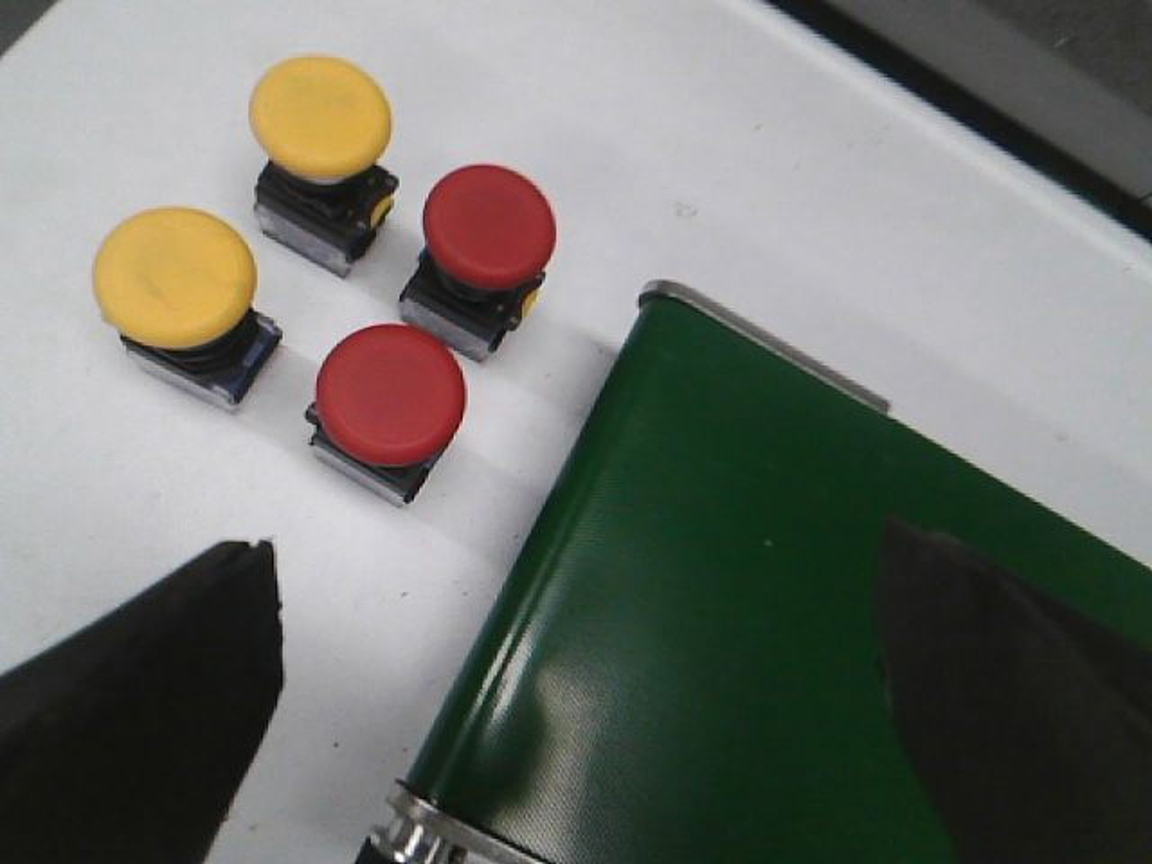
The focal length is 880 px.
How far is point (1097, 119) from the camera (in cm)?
37.4
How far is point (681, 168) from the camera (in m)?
0.36
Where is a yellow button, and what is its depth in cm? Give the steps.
Position in the image: (173, 274)
Endpoints: (175, 207), (175, 348)
Span in the image = 348 - 207 = 141 px
Physical span: about 3.7 cm
Distance from the camera = focal length * physical span / span in the image = 880 * 3.7 / 141 = 23.1 cm
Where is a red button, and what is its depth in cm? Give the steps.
Position in the image: (389, 386)
Endpoints: (317, 395), (465, 395)
Span in the image = 465 - 317 = 148 px
Physical span: about 3.7 cm
Distance from the camera = focal length * physical span / span in the image = 880 * 3.7 / 148 = 22.0 cm
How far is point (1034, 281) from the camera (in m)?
0.39
